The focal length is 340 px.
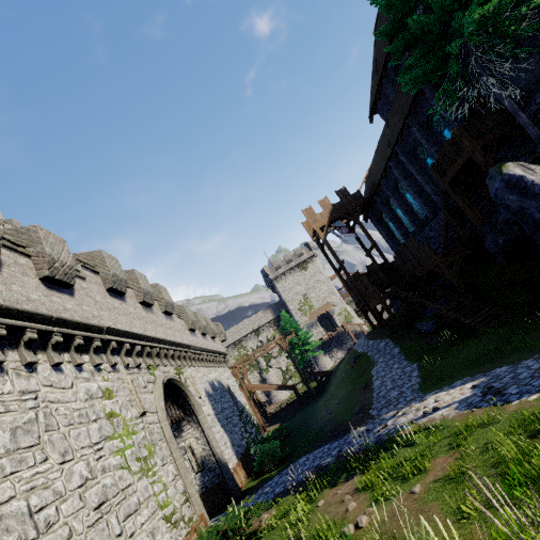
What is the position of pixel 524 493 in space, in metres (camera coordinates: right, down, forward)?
(4.33, 3.78, 5.71)

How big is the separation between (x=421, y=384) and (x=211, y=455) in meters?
11.2

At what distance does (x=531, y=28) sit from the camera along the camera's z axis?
11.4 meters

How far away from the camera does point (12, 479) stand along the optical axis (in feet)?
23.2

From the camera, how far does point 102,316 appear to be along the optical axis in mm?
13064

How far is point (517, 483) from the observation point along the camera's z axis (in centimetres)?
557

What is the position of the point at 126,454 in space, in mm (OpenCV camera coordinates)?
(-4379, 5645, 10938)

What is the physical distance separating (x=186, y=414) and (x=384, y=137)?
25630 mm

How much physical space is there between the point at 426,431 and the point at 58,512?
9970 mm

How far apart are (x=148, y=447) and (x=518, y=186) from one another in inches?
622

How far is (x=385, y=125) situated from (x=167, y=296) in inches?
875

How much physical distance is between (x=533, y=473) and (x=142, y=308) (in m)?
16.1

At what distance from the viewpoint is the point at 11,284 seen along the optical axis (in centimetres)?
924

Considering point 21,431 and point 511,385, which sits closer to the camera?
point 21,431

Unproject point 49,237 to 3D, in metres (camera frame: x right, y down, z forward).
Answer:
(-7.05, -1.07, 11.32)

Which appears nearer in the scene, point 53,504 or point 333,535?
point 53,504

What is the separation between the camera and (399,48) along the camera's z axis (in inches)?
557

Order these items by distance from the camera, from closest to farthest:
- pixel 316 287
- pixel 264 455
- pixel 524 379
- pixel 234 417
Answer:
pixel 524 379
pixel 264 455
pixel 234 417
pixel 316 287

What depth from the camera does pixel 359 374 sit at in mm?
24403

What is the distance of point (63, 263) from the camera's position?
11357mm

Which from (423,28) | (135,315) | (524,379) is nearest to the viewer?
(524,379)

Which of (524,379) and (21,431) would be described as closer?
(21,431)

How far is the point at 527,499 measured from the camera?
5.42 metres
